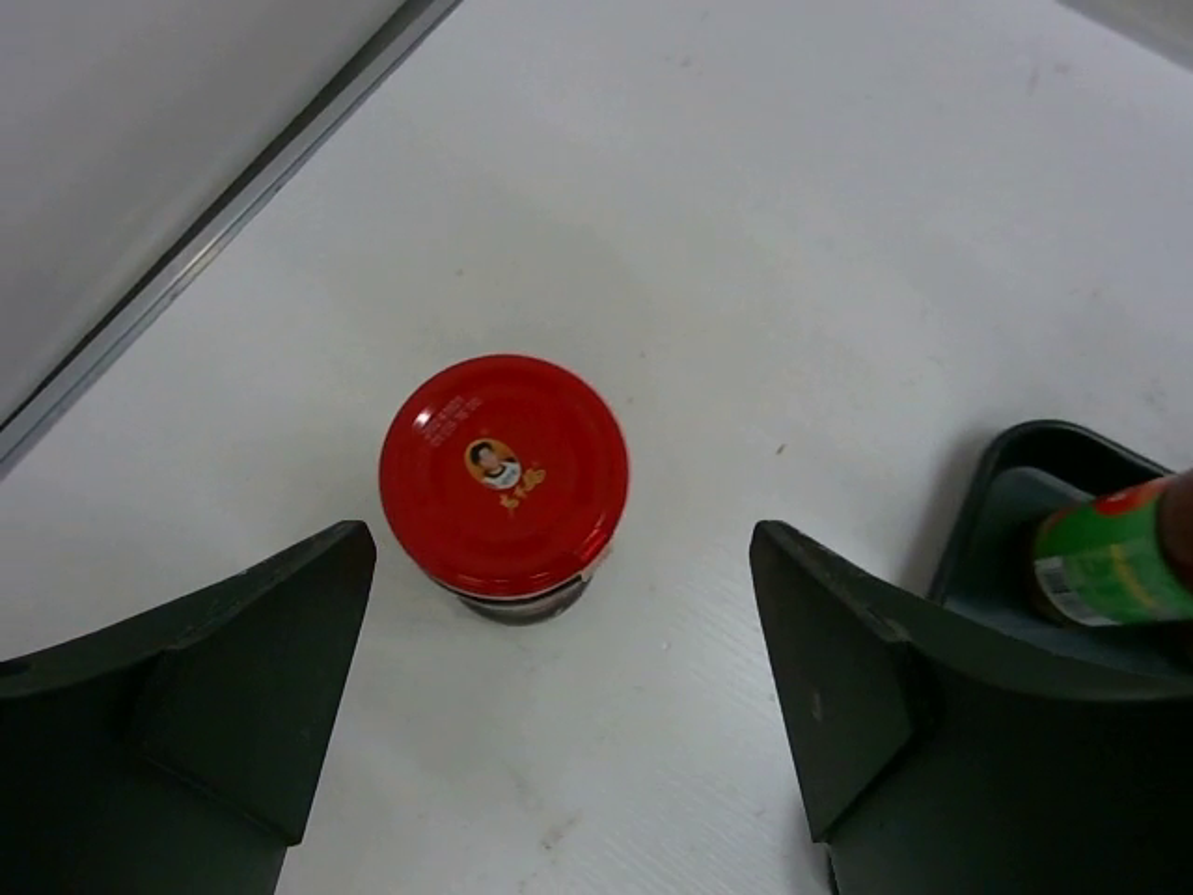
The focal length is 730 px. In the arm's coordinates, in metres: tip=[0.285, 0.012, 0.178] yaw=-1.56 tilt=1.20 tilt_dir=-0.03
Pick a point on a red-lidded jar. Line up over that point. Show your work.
Red-lidded jar: pixel (504, 455)
Where the gripper would land: (550, 570)
Gap right in the image ≈ -0.013 m
Gap up in the image ≈ 0.029 m
Image right, in the arm's axes = (cos(yaw), sin(yaw)) = (cos(-1.56), sin(-1.56)) = (0.011, -1.000)
Image up, in the arm's axes = (-sin(yaw), cos(yaw)) = (1.000, 0.011)
Move = gap right * image right + gap up * image up = -0.013 * (0.011, -1.000) + 0.029 * (1.000, 0.011) = (0.029, 0.013) m
Goal = tip + move = (0.285, 0.012) + (0.029, 0.013) = (0.314, 0.025) m
Distance to move = sqrt(0.029^2 + 0.013^2) = 0.032 m
Already lined up (within 0.02 m)? 0.032 >= 0.02, so no
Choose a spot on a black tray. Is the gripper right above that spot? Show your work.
Black tray: pixel (1046, 465)
Where the gripper would land: (550, 570)
Gap right in the image ≈ 0.238 m
Gap up in the image ≈ 0.071 m
Image right, in the arm's axes = (cos(yaw), sin(yaw)) = (cos(-1.56), sin(-1.56)) = (0.011, -1.000)
Image up, in the arm's axes = (-sin(yaw), cos(yaw)) = (1.000, 0.011)
Move = gap right * image right + gap up * image up = 0.238 * (0.011, -1.000) + 0.071 * (1.000, 0.011) = (0.074, -0.237) m
Goal = tip + move = (0.285, 0.012) + (0.074, -0.237) = (0.359, -0.225) m
Distance to move = sqrt(0.074^2 + (-0.237)^2) = 0.248 m
Lined up (within 0.02 m)? 0.248 >= 0.02, so no
